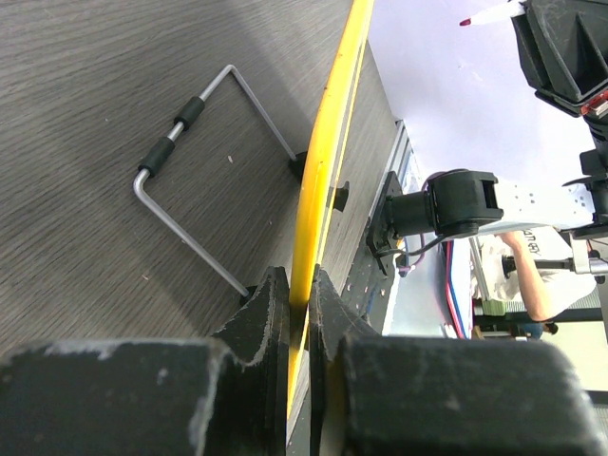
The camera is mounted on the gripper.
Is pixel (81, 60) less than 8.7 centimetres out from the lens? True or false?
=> False
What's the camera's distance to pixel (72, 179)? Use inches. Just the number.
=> 6.8
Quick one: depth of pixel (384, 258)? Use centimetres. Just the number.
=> 51.7
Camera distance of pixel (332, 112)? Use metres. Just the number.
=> 0.090
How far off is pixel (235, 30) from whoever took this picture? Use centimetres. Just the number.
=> 31.1
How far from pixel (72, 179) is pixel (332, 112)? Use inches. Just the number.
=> 5.6
